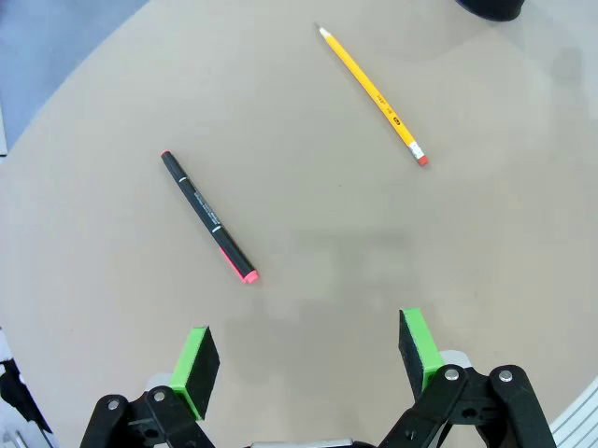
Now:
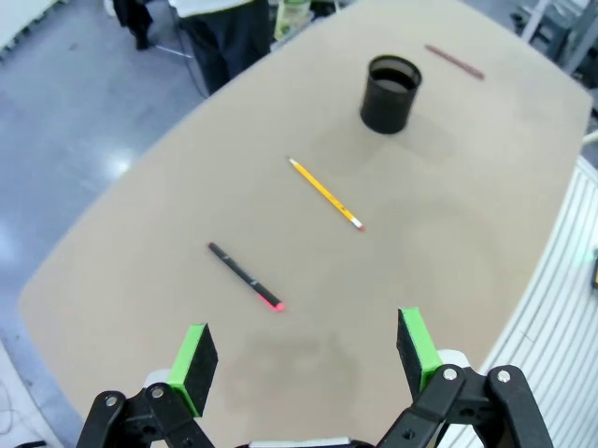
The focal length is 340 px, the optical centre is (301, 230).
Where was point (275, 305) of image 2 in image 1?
[244, 275]
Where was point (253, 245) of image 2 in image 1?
[231, 164]
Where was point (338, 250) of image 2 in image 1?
[375, 195]
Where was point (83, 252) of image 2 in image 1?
[31, 157]
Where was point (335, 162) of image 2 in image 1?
[396, 43]
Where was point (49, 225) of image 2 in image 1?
hidden
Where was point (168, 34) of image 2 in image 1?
out of view
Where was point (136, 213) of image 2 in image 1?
[90, 104]
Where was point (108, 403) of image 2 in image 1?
on the gripper
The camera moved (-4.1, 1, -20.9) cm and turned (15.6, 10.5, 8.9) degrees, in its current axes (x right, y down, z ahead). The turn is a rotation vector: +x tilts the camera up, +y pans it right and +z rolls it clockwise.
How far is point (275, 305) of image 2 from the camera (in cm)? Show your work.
In image 1: (244, 275)
Lens distortion: small
With the camera's turn undone = (244, 275) rotated by (-15.6, -10.5, -8.9) degrees = (186, 395)
Parallax in y = 395 - 305 = 90 px
Pixels from centre = 395 - 230 = 165 px
Depth = (focal length × move down - pixels from centre × move ahead) / parallax = (340 × 1 - 165 × (-20.9)) / 90 = (340 - (-3448.5)) / 90 = 3788.5 / 90 = 42.1 cm
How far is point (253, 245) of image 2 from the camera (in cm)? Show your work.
In image 1: (231, 164)
Lens distortion: small
With the camera's turn undone = (231, 164) rotated by (-15.6, -10.5, -8.9) degrees = (161, 273)
Parallax in x = 161 - 253 = -92 px
Pixels from centre = 161 - 301 = -140 px
Depth = (focal length × move right - pixels from centre × move ahead) / parallax = (340 × (-4.1) - (-140) × (-20.9)) / (-92) = (-1394 - 2926) / (-92) = -4320 / (-92) = 47.0 cm
